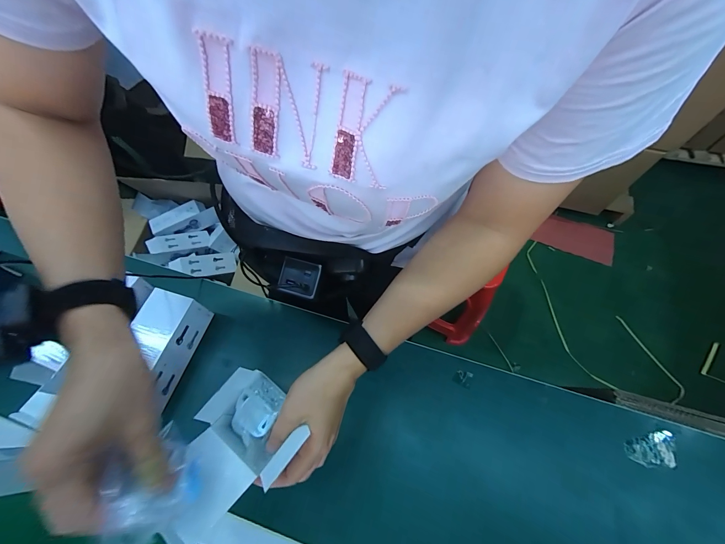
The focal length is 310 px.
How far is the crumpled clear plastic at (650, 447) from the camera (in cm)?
44.8
